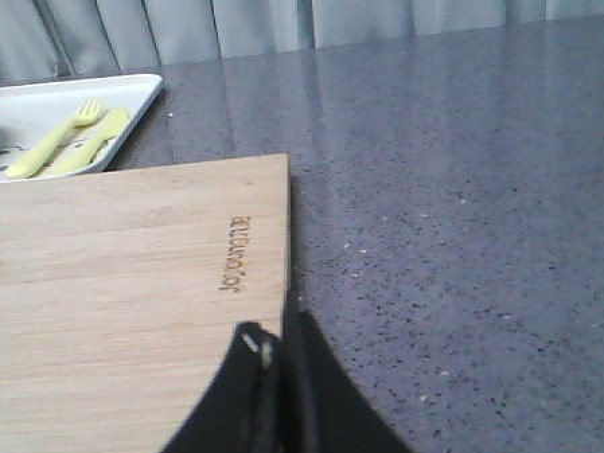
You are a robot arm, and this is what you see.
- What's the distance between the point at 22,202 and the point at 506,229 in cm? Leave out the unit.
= 27.0
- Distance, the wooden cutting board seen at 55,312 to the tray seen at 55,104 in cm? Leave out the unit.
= 40.8
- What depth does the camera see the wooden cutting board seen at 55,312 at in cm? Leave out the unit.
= 27.4
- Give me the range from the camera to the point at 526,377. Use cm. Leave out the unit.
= 23.9
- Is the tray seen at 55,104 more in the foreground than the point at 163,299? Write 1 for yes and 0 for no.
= 0
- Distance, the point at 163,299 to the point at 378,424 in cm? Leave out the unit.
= 20.6
